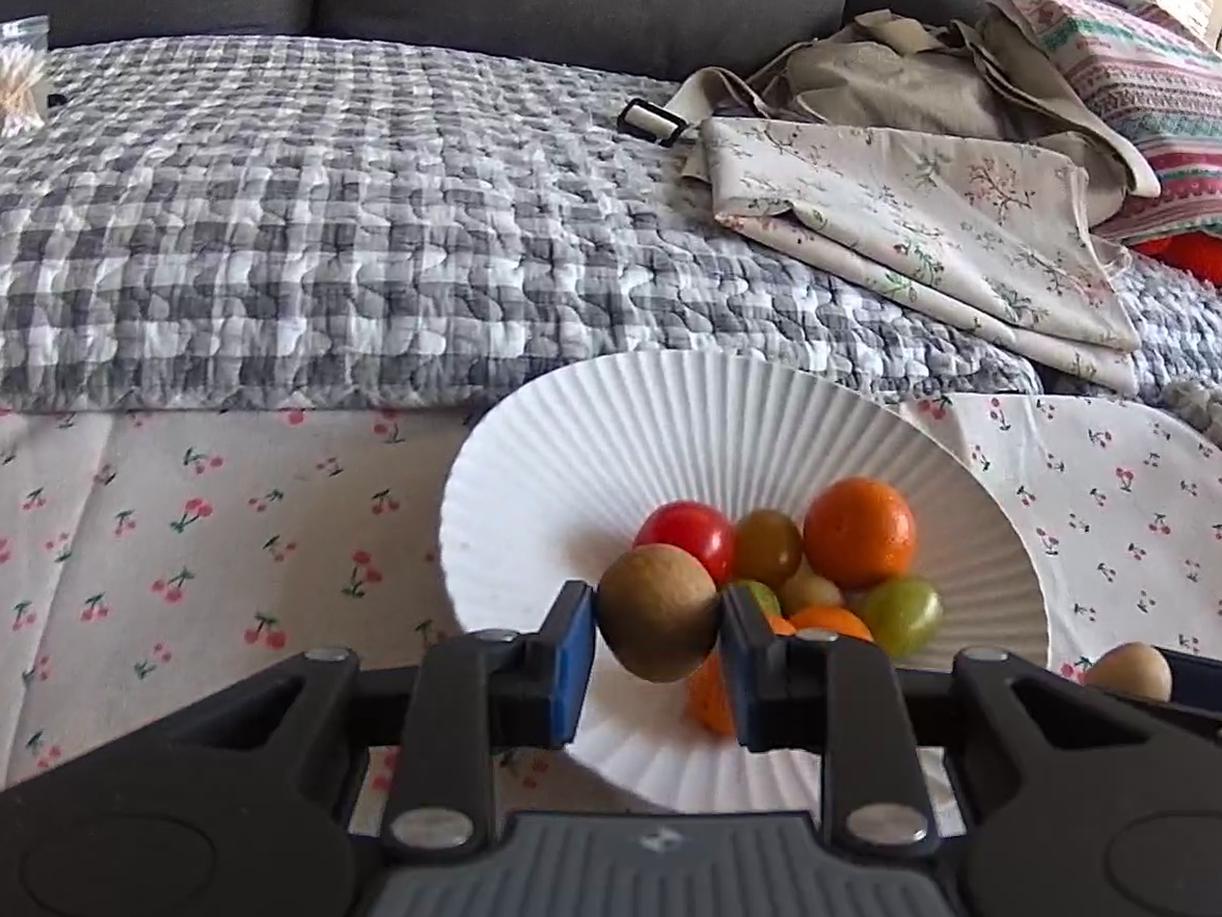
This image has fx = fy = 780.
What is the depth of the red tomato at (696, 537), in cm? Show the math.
True size ≈ 3.2 cm
Opposite edges: (649, 515), (733, 555)
Size in the image = sqrt((733 - 649)^2 + (555 - 515)^2) = 93 px
Depth = focal length * true size / size in the image = 780 * 3.2 / 93 = 26.8 cm
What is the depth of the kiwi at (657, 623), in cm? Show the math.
True size ≈ 2.6 cm
Opposite edges: (657, 544), (657, 682)
Size in the image = 682 - 544 = 138 px
Depth = focal length * true size / size in the image = 780 * 2.6 / 138 = 14.7 cm
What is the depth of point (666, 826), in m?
0.061
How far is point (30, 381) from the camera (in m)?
0.261
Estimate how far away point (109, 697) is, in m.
0.189
